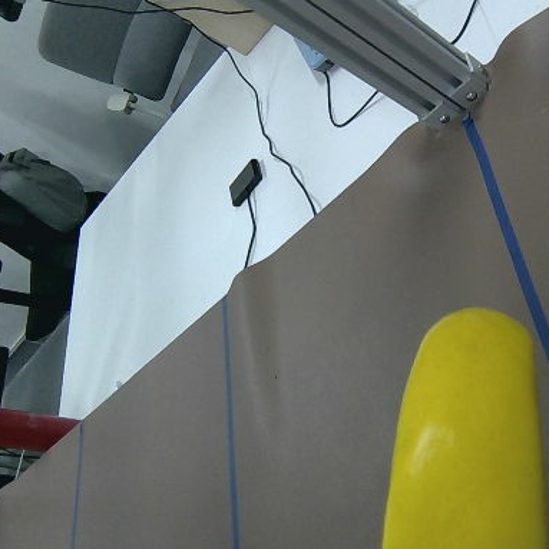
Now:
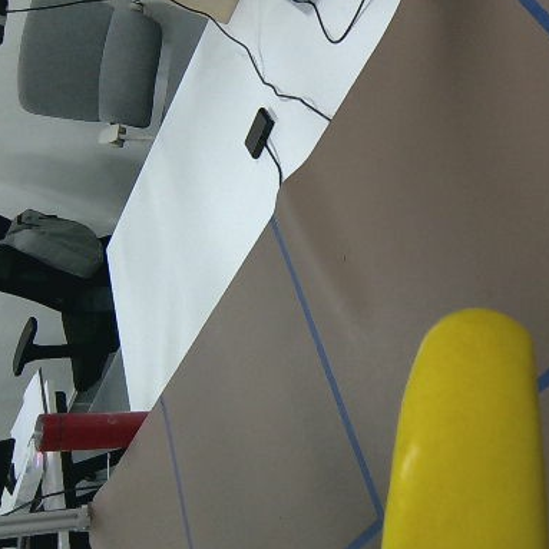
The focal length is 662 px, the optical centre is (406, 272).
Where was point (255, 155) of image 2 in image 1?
[236, 203]
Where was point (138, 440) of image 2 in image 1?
[52, 454]
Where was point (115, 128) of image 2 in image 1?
[126, 96]
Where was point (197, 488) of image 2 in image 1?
[90, 532]
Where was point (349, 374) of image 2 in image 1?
[250, 496]
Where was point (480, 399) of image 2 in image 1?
moved
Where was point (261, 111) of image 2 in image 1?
[253, 162]
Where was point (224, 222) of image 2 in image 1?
[192, 255]
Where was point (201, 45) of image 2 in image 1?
[217, 65]
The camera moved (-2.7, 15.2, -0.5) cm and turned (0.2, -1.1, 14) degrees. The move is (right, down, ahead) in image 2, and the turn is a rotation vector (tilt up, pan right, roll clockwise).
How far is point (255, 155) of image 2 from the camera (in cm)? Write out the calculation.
Match in image 1: (236, 203)
Lens distortion: small
With the camera's turn undone = (236, 203) rotated by (-0.2, 1.1, -14) degrees = (238, 247)
Parallax in y = 247 − 155 = 92 px
Pixels from centre = 247 − 272 = -25 px
Depth = (focal length × move down − pixels from centre × move ahead) / parallax = (662 × 15.2 − (-25) × (-0.5)) / 92 = (10062.4 − 12.5) / 92 = 10049.9 / 92 = 109.2 cm
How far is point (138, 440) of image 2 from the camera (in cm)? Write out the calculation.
Match in image 1: (52, 454)
Lens distortion: small
With the camera's turn undone = (52, 454) rotated by (-0.2, 1.1, -14) degrees = (122, 533)
Parallax in y = 533 − 440 = 93 px
Pixels from centre = 533 − 272 = 261 px
Depth = (focal length × move down − pixels from centre × move ahead) / parallax = (662 × 15.2 − 261 × (-0.5)) / 93 = (10062.4 − (-130.5)) / 93 = 10192.9 / 93 = 109.6 cm
